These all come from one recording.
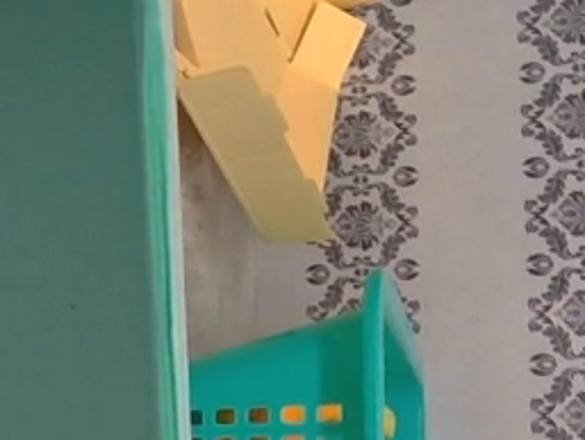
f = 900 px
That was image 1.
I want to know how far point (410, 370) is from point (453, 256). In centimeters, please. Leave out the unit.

10.4

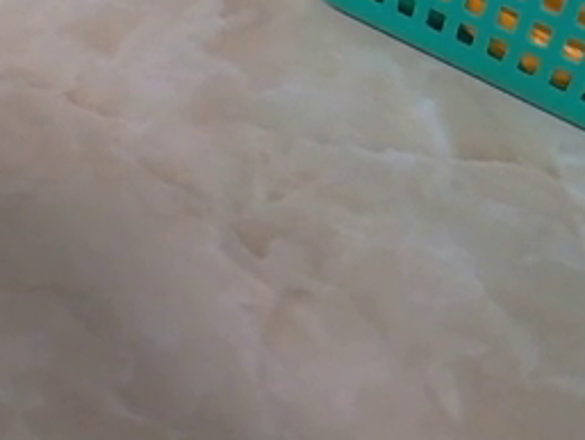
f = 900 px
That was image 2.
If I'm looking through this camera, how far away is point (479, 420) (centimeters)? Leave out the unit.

23.3

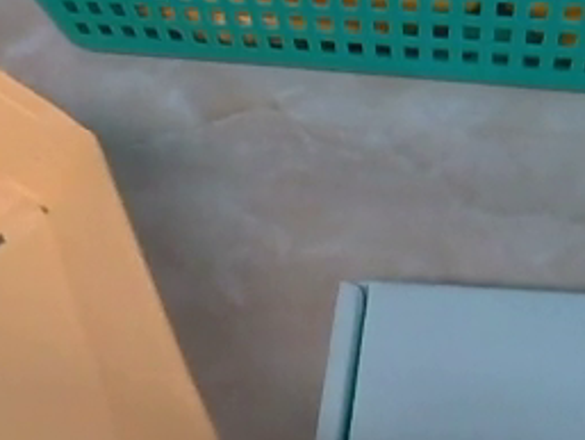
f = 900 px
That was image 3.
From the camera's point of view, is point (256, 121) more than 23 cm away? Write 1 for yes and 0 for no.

1

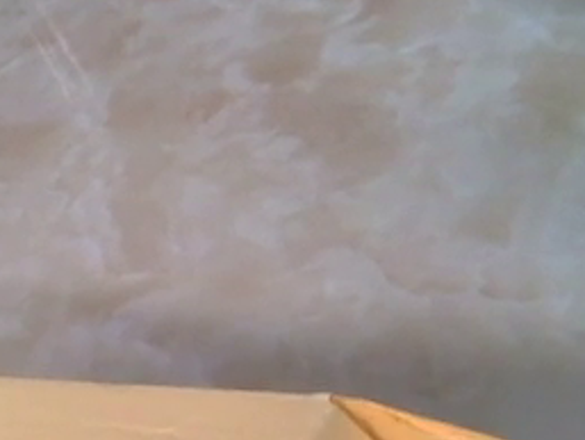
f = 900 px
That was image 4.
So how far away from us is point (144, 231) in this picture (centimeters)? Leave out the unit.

39.5

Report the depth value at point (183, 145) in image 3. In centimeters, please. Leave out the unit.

36.5

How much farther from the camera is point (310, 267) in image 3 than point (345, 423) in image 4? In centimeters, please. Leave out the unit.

19.7

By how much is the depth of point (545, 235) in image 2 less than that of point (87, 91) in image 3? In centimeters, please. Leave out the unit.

11.6

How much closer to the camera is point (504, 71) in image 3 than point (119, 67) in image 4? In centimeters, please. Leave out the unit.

13.4

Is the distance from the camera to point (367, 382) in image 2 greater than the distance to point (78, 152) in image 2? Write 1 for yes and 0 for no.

0

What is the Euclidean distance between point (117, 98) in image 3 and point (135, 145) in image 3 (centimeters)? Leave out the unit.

2.9

